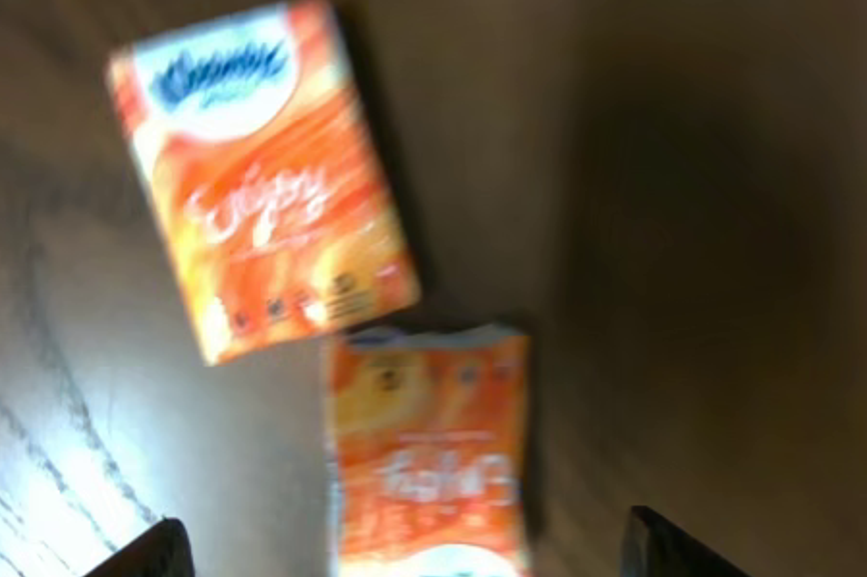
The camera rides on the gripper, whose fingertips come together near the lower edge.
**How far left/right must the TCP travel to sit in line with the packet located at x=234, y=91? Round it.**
Left 4 centimetres.

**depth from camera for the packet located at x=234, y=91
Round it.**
14 centimetres.

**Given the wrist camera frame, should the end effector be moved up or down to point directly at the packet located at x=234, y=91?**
Up.

